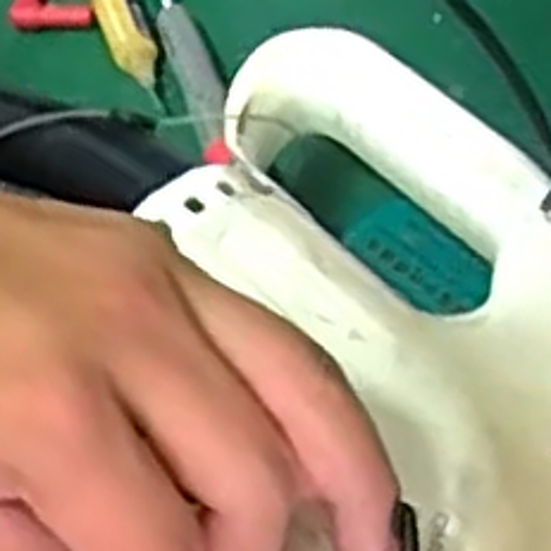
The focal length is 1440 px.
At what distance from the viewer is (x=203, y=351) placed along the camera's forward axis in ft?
0.974

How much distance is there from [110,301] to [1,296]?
0.021 meters

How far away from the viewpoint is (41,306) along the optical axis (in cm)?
28.4

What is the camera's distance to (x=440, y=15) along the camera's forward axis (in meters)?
0.565

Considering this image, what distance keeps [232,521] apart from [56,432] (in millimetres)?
47

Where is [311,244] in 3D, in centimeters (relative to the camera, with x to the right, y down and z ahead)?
(1.0, -0.9, 40.8)

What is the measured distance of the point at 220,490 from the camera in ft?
0.985

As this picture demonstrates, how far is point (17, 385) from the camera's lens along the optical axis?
27.7 cm

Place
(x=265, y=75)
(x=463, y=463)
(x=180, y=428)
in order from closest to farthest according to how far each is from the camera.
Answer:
(x=180, y=428) → (x=463, y=463) → (x=265, y=75)

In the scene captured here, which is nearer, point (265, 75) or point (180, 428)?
point (180, 428)

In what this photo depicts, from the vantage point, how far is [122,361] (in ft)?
0.940

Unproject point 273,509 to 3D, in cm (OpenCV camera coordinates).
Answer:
(0.0, 4.8, 30.5)

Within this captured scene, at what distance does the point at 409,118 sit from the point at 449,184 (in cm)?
2.9

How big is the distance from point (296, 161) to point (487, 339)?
13.9 cm

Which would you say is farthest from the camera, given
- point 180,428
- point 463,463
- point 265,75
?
point 265,75

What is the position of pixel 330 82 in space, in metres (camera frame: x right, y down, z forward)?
(0.017, -0.062, 0.460)

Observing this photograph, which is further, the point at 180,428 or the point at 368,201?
the point at 368,201

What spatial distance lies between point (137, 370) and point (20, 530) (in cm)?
4.6

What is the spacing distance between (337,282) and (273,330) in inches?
3.44

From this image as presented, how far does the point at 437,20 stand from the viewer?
1.866 ft

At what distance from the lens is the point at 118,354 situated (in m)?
0.285

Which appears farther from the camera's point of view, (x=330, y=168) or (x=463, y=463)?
(x=330, y=168)

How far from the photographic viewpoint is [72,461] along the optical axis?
278 millimetres
